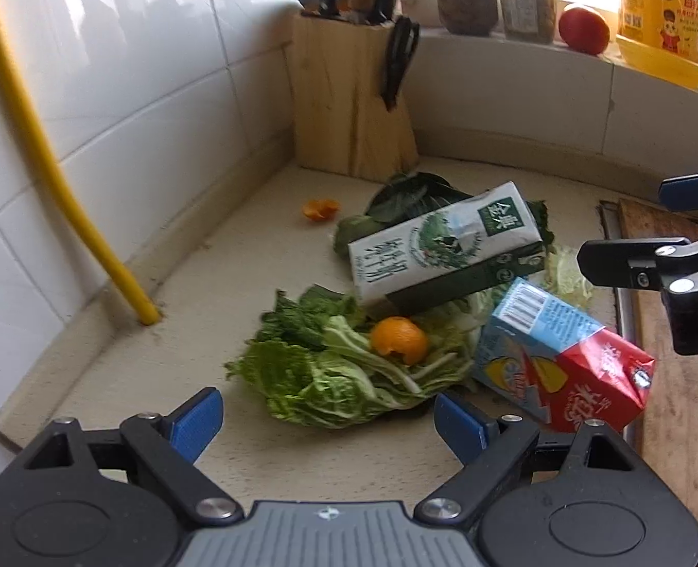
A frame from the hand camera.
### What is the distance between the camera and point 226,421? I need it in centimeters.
Approx. 25.5 centimeters

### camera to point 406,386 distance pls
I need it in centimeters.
Approx. 23.4 centimeters

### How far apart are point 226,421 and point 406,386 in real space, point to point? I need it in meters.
Approx. 0.132 meters

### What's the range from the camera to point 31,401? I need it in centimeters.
Approx. 24.5 centimeters

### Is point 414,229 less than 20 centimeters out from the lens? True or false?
False

